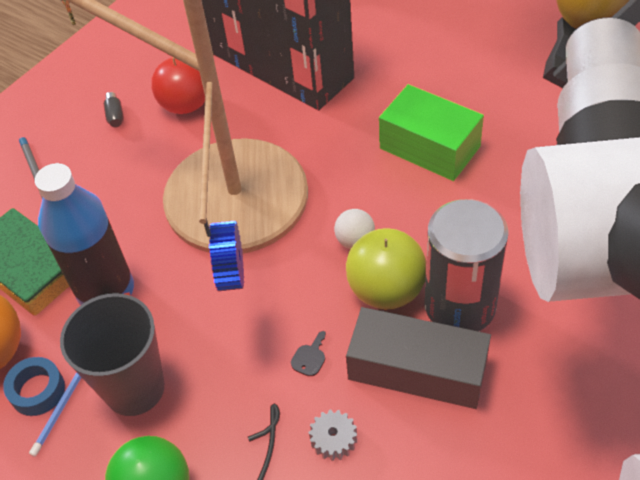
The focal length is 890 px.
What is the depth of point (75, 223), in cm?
75.9
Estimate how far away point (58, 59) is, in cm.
108.5
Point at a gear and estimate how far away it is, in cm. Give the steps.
Pixel: (226, 256)
Opposite edges: (222, 222), (230, 289)
Span in pixels = √((230 - 222)² + (289 - 222)²) = 67 px
Real span ≈ 5.5 cm
Depth = focal length × real span / span in pixels = 890 × 5.5 / 67 = 73.1 cm
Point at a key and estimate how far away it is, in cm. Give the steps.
Pixel: (309, 357)
Opposite edges: (300, 346), (324, 358)
Span in pixels = √((324 - 300)² + (358 - 346)²) = 27 px
Real span ≈ 2.5 cm
Depth = focal length × real span / span in pixels = 890 × 2.5 / 27 = 82.4 cm
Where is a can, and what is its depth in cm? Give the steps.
Pixel: (464, 264)
Opposite edges: (427, 257), (502, 269)
Span in pixels = √((502 - 427)² + (269 - 257)²) = 76 px
Real span ≈ 6.3 cm
Depth = focal length × real span / span in pixels = 890 × 6.3 / 76 = 73.8 cm
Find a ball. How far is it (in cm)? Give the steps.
Pixel: (352, 227)
Opposite edges: (337, 238), (367, 214)
Span in pixels = √((367 - 337)² + (238 - 214)²) = 38 px
Real span ≈ 3.8 cm
Depth = focal length × real span / span in pixels = 890 × 3.8 / 38 = 89.0 cm
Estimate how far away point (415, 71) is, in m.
1.03
